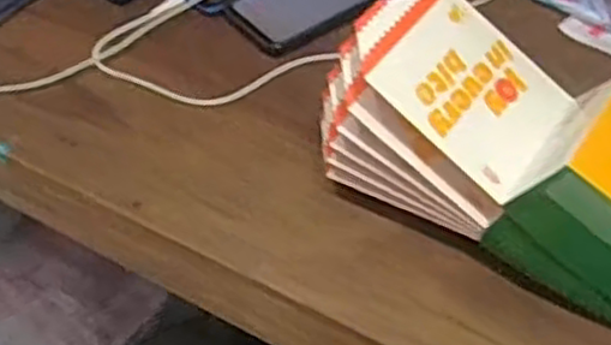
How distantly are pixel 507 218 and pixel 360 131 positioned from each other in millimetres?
100

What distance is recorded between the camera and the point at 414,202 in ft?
1.710

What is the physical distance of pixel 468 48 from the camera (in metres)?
0.521

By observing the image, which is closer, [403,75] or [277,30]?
[403,75]

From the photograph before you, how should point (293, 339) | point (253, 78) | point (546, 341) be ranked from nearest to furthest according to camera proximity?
point (546, 341)
point (293, 339)
point (253, 78)

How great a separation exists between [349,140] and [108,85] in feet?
0.751

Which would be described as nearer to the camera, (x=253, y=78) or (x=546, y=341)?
(x=546, y=341)

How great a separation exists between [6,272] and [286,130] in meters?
0.726

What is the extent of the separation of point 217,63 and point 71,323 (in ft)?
2.051

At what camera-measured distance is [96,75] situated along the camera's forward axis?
660 millimetres

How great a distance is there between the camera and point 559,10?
68.6cm

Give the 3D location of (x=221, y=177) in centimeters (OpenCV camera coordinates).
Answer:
(-5.8, 0.3, 56.8)

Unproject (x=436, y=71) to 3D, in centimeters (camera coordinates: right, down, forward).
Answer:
(7.8, -6.0, 50.3)

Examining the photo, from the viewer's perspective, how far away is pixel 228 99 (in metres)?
0.625

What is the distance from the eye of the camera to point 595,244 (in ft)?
1.525

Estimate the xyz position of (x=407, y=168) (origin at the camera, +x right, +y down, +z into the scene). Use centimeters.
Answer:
(6.1, -0.2, 50.6)

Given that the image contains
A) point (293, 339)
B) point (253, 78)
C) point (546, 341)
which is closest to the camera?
point (546, 341)

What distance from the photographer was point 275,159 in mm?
574

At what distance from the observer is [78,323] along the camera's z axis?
3.746ft

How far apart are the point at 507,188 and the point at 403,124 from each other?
7.0 cm

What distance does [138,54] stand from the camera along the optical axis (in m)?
0.677

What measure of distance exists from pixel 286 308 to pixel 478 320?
116mm
